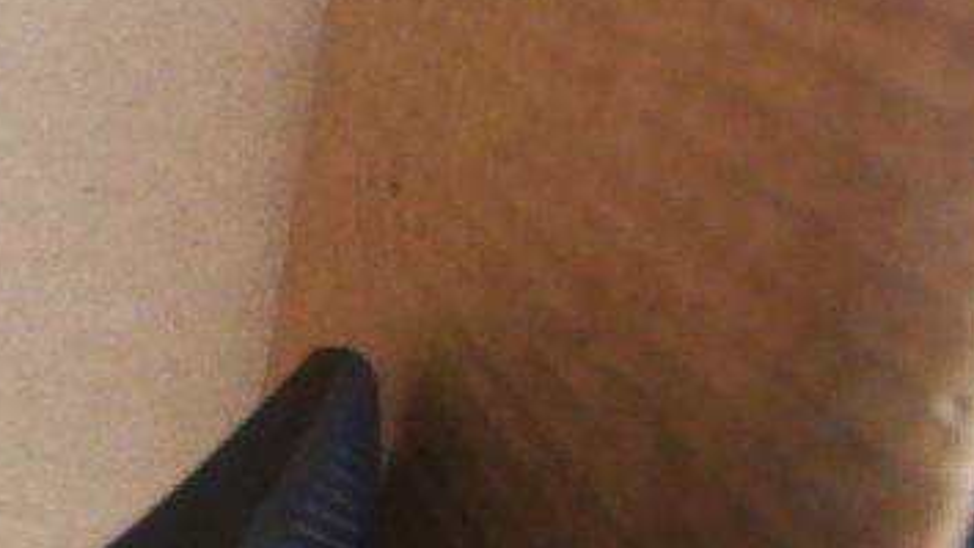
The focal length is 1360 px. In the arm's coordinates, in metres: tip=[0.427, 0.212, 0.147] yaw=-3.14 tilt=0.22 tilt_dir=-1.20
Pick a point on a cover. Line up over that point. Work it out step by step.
Cover: at (711, 48)
Going straight down, the gripper lands at: (584, 450)
Offset right in the picture ≈ 0.009 m
Offset up in the picture ≈ 0.040 m
Picture right, in the arm's axes = (cos(yaw), sin(yaw)) = (cos(-3.14), sin(-3.14)) = (-1.000, -0.002)
Picture up, in the arm's axes = (-sin(yaw), cos(yaw)) = (0.002, -1.000)
Move = offset right × picture right + offset up × picture up = 0.009 × (-1.000, -0.002) + 0.040 × (0.002, -1.000) = (-0.009, -0.040) m
Goal = tip + move = (0.427, 0.212) + (-0.009, -0.040) = (0.418, 0.172) m
Distance to move = √((-0.009)² + (-0.040)²) = 0.041 m
Lined up before moving (within 0.02 m)? 0.041 ≥ 0.02, so no
